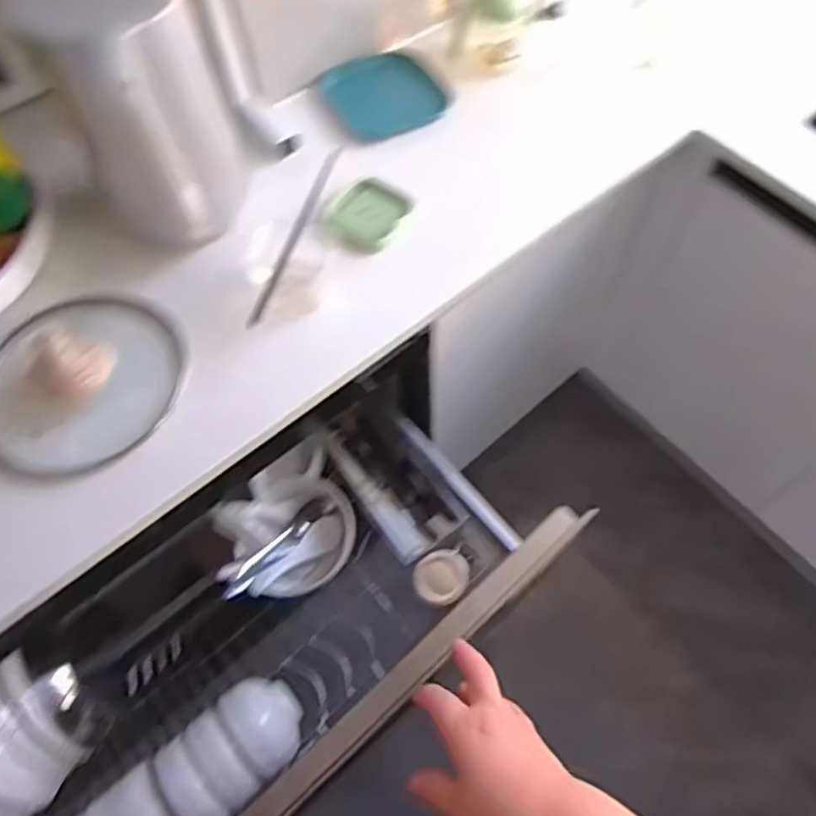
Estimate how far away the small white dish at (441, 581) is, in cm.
82.2
